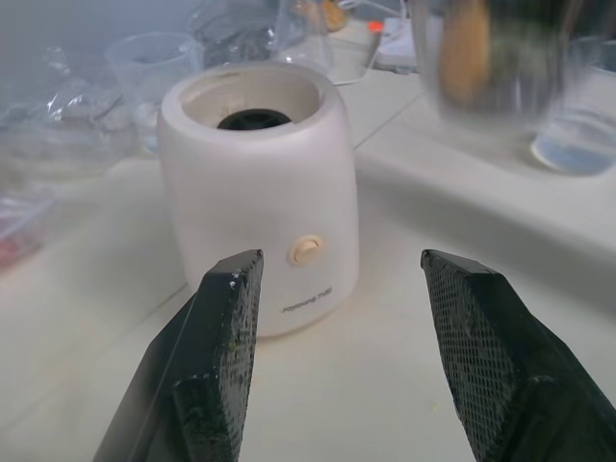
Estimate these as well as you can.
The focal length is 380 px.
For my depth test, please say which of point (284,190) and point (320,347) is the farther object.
Point (320,347).

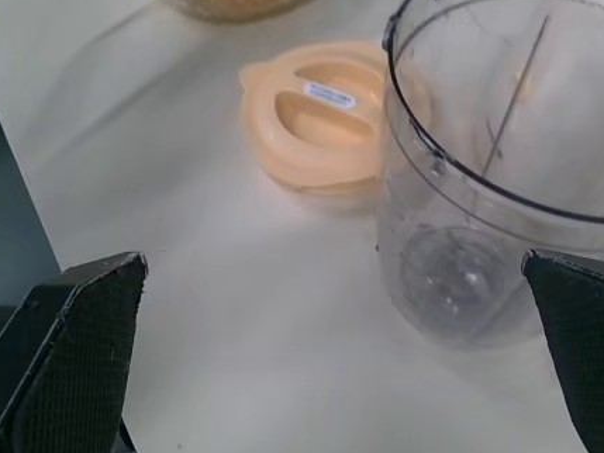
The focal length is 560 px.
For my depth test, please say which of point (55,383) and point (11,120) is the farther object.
Point (11,120).

